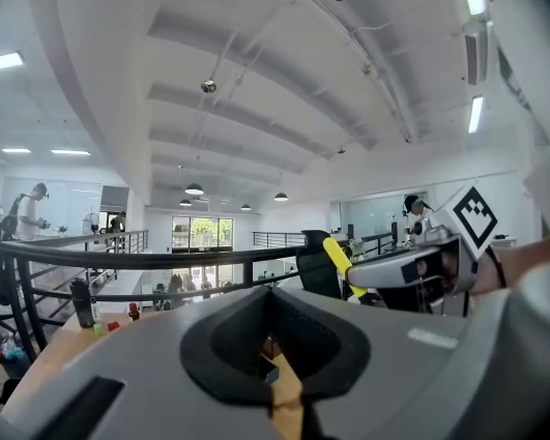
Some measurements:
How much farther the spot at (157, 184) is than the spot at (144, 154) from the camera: 2.10 m.
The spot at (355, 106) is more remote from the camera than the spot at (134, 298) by 2.12 m.
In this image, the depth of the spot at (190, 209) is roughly 5.98 m.
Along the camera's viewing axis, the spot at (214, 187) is 6.15 m out.
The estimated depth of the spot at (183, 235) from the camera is 5.88 m.
